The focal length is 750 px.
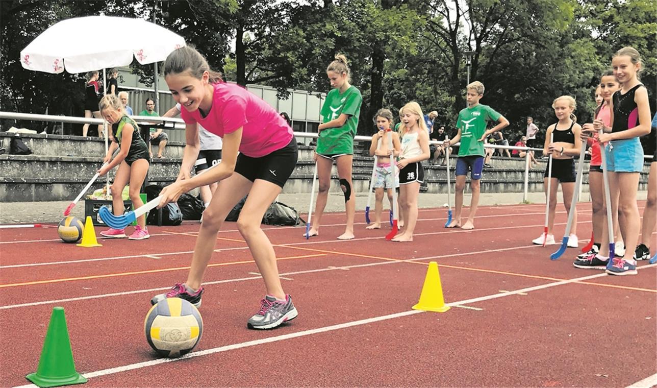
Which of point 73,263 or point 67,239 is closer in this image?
point 73,263

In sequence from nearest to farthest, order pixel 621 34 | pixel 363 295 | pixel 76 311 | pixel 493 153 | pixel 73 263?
pixel 76 311, pixel 363 295, pixel 73 263, pixel 493 153, pixel 621 34

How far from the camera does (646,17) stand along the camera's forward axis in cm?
4656

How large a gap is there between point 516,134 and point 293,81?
767 inches

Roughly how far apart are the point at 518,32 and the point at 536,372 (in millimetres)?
35414

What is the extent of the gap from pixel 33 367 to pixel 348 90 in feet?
20.6

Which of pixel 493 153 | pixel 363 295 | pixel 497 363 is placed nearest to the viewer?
pixel 497 363

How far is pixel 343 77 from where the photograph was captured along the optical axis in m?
9.40

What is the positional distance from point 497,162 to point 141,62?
14895 millimetres

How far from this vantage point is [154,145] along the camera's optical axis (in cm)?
1545

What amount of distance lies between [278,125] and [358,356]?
5.56 feet

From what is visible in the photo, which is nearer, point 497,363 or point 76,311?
point 497,363

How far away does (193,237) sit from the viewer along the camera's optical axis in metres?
9.50

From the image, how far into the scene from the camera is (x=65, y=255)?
25.3 ft

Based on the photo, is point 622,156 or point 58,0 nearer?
point 622,156

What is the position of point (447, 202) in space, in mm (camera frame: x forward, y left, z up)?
(17203, -2711, -204)

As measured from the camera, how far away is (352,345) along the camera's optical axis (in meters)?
4.43

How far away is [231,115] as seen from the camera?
450cm

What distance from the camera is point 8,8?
27.9m

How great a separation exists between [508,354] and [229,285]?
2699 millimetres

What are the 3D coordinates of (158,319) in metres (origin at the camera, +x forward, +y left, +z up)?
(4.02, 0.91, -0.67)

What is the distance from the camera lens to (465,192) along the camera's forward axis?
2170 cm

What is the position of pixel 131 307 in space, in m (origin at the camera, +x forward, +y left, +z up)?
(5.32, 1.39, -0.80)
